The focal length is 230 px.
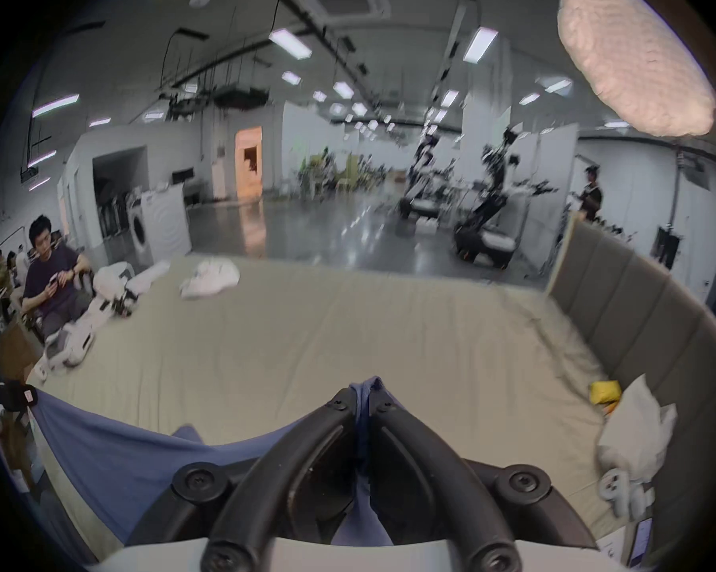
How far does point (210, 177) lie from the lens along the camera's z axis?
17.902 feet

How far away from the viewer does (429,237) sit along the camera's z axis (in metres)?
3.00

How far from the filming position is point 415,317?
622mm

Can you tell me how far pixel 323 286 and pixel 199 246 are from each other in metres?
3.04

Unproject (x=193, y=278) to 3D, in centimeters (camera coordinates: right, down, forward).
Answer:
(-61.8, -3.3, 70.6)

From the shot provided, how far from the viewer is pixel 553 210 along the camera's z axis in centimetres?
176.6

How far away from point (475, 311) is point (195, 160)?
7914 millimetres

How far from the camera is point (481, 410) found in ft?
1.17

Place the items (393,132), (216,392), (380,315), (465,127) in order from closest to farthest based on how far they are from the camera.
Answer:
(216,392) → (380,315) → (465,127) → (393,132)

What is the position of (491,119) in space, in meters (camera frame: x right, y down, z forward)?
(3.045, -3.914, 3.702)

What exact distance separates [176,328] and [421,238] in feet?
9.44

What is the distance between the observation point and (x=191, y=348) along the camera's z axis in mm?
467

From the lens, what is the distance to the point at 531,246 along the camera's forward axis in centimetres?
231.9

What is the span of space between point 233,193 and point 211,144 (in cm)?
180.8

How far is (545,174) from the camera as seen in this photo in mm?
1871

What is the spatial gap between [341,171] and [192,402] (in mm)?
6673

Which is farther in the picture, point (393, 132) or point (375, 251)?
point (393, 132)

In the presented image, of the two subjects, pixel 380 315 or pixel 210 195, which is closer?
pixel 380 315

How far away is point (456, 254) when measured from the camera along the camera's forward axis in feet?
7.79

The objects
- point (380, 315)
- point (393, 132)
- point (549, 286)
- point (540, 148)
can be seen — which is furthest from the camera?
point (393, 132)

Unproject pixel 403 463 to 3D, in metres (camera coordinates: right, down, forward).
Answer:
(0.015, 0.058, 0.058)

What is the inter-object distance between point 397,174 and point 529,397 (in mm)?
6530

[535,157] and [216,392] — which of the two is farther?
[535,157]
